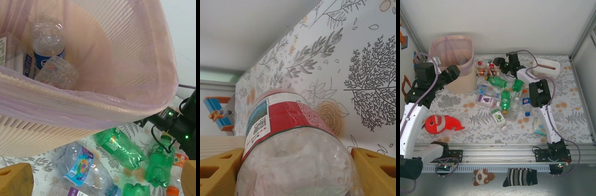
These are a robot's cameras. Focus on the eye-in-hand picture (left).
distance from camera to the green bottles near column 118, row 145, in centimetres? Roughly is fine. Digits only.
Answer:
44
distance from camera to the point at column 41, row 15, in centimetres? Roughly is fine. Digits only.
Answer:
33
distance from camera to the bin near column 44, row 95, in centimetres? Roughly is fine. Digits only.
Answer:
11
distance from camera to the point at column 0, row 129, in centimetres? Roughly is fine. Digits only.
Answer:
20
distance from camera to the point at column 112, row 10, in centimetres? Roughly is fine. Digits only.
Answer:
29
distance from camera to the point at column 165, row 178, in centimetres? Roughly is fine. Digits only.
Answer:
49
